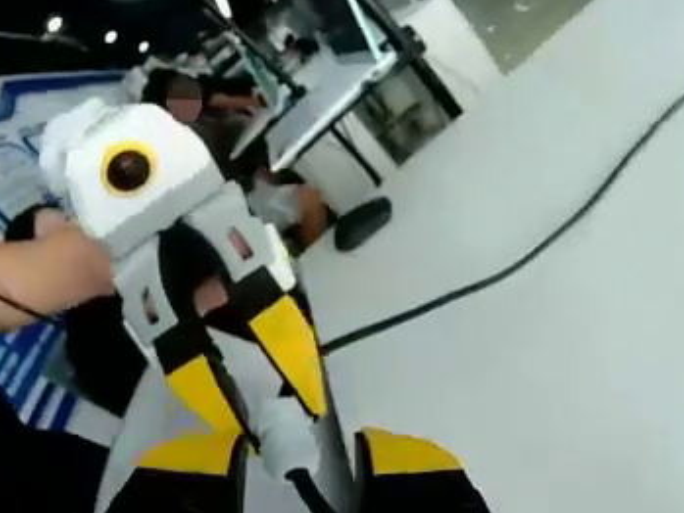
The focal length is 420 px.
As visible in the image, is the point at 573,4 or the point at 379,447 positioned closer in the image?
the point at 379,447

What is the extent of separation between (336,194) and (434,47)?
0.849 m

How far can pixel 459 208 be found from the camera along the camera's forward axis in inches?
18.69

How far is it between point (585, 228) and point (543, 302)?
81mm

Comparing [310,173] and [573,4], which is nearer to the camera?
[310,173]

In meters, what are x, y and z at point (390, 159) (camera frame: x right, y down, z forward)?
(0.250, -0.477, 2.016)

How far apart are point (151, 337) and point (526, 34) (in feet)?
10.653

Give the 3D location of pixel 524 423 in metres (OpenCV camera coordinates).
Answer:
(0.127, 0.114, 0.248)

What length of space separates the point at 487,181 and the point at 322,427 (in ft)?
1.092

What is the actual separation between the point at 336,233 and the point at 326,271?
55mm

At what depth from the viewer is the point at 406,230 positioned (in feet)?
1.715

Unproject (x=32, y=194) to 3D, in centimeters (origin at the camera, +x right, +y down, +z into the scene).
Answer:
(-161.9, -31.0, 172.5)

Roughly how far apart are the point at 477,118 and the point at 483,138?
0.075 metres

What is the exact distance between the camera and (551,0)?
2.615 metres

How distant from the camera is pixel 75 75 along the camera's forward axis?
2.862 m

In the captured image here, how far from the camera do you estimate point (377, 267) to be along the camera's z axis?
0.509 meters

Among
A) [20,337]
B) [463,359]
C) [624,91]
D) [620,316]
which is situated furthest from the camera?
[20,337]

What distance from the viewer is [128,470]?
26.0cm

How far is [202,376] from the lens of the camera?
0.165 meters

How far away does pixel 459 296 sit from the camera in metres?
0.374

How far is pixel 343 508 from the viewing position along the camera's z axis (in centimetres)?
30.1

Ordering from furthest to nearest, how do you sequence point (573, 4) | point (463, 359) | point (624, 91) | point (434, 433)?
point (573, 4)
point (624, 91)
point (463, 359)
point (434, 433)

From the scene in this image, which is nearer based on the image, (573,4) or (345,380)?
(345,380)
